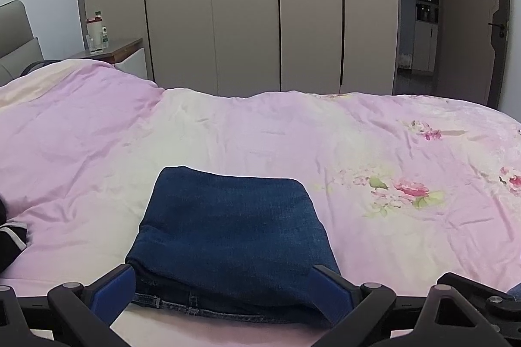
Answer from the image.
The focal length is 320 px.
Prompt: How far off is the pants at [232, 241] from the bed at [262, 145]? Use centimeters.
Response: 35.4 cm

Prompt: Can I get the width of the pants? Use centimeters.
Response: 26.5 cm

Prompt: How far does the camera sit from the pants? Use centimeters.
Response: 44.2 cm

